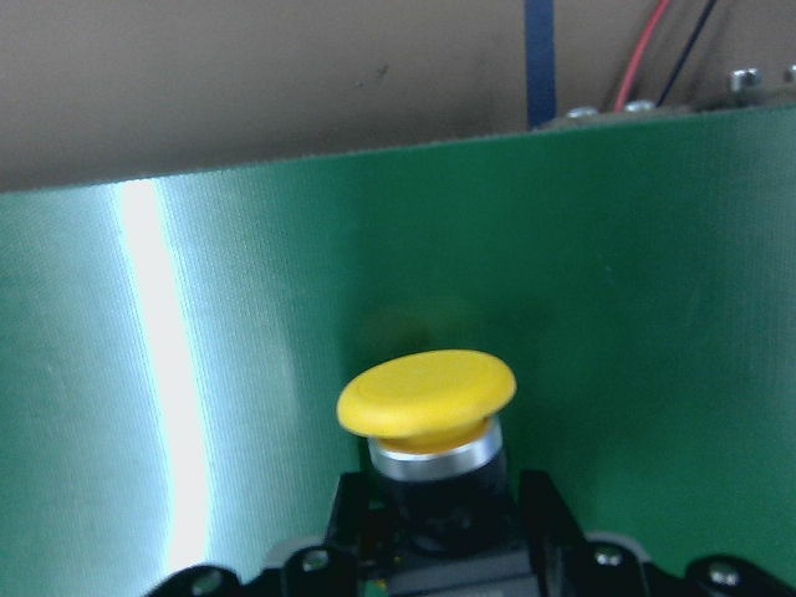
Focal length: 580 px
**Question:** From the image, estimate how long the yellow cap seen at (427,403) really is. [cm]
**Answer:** Approximately 4.0 centimetres.

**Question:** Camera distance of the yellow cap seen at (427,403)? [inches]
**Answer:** Approximately 4.9 inches.

